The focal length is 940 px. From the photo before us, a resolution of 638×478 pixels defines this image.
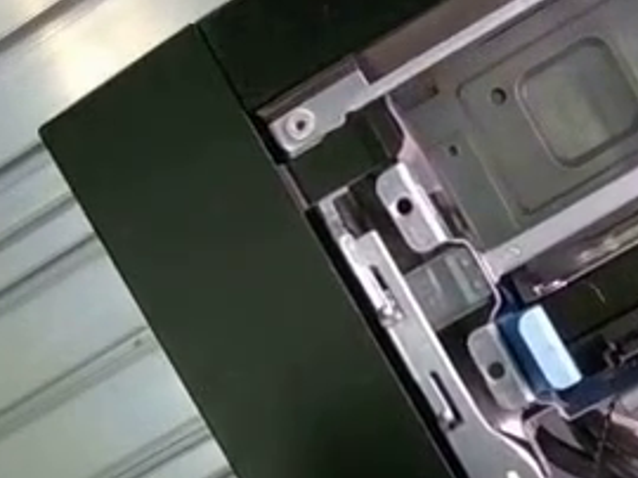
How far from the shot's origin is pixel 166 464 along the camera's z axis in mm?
358

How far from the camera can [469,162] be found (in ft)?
1.079

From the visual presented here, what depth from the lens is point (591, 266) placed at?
17.8 centimetres

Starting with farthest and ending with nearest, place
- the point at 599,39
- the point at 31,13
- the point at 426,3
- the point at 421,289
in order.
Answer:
the point at 31,13, the point at 599,39, the point at 421,289, the point at 426,3

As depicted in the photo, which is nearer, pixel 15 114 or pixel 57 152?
pixel 57 152

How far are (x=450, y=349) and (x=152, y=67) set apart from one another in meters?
0.078

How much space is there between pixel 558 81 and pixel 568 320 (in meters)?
0.166

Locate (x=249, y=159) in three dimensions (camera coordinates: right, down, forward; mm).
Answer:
(-12, -14, 170)

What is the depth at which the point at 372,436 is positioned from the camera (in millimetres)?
167

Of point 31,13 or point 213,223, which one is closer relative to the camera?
point 213,223

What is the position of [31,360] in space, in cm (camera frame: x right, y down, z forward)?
(-10.9, 4.7, 36.8)

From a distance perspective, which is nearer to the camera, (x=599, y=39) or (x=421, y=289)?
(x=421, y=289)

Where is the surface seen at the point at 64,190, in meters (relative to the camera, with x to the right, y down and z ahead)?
(-0.095, -0.018, 0.366)

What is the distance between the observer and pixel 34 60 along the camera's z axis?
367 mm

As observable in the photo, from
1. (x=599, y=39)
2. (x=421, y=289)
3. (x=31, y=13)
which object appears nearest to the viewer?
(x=421, y=289)

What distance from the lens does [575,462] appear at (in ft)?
0.874

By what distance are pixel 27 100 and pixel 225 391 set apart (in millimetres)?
231

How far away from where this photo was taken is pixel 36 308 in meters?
0.367

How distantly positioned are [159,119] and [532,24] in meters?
0.191

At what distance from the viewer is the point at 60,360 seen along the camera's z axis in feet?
1.199

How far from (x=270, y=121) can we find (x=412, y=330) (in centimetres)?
4.6

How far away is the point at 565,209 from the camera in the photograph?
0.586 ft

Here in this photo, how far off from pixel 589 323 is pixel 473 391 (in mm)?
26
